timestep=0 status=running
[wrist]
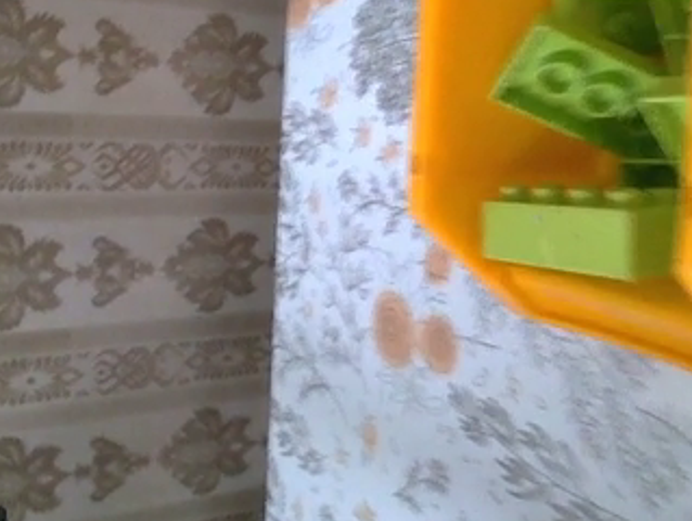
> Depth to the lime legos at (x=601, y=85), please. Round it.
25cm
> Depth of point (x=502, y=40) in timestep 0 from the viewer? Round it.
27cm
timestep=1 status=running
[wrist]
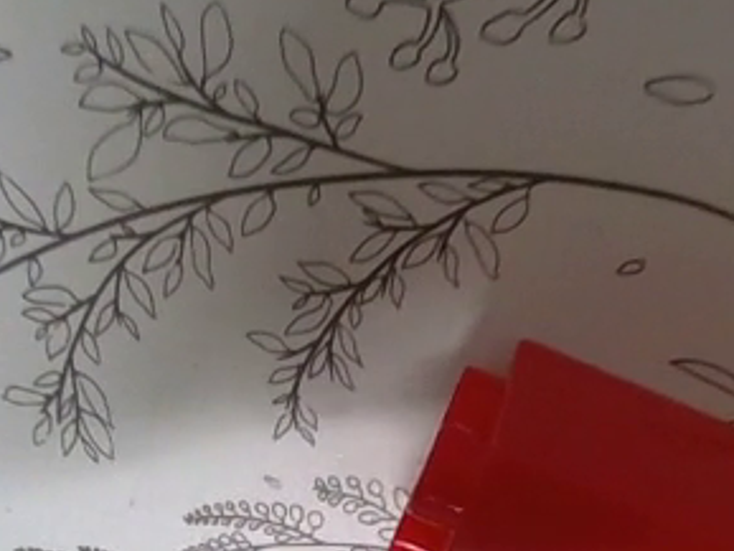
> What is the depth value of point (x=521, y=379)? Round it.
10cm
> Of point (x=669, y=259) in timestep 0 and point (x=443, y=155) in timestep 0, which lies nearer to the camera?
Point (x=669, y=259) in timestep 0
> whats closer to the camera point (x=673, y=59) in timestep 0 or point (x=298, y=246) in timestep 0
Point (x=673, y=59) in timestep 0
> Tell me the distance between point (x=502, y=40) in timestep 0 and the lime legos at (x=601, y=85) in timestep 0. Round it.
4cm
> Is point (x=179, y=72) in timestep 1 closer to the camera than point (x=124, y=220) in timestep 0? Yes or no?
Yes
